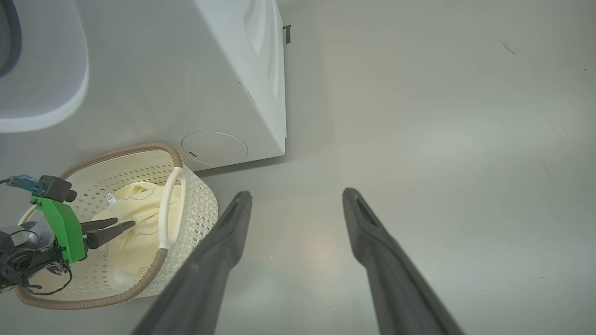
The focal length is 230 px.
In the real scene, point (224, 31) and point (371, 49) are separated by 16.8 inches, point to point.
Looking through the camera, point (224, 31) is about 9.7 inches away.
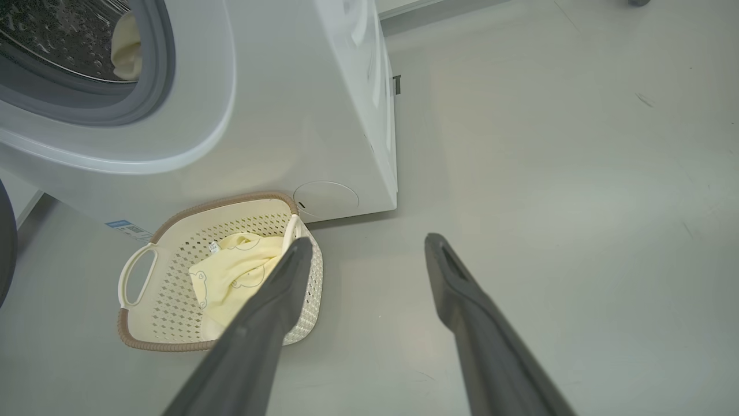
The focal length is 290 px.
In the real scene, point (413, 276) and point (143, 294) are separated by 17.3 inches, point to point.
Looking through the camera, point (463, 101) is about 25.8 inches away.
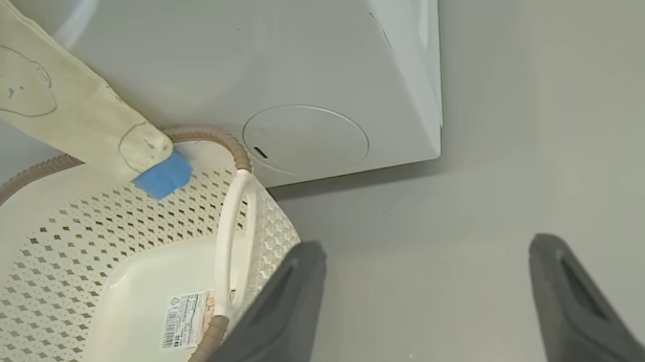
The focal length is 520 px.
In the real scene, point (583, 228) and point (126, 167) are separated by 15.8 inches, point to point.
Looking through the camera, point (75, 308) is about 23.2 inches away.
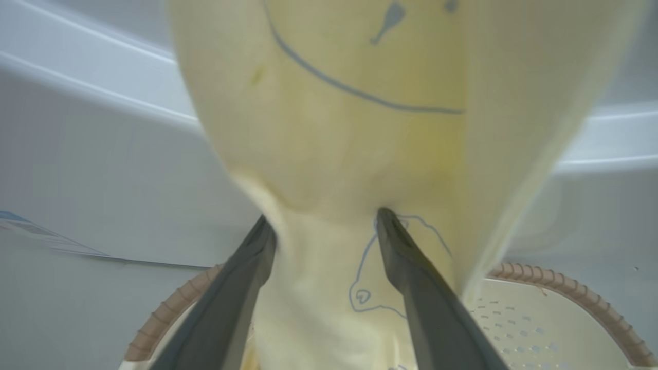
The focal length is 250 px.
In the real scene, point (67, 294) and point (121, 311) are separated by 2.4 inches, point to point.
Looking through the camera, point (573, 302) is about 6.0 inches away.
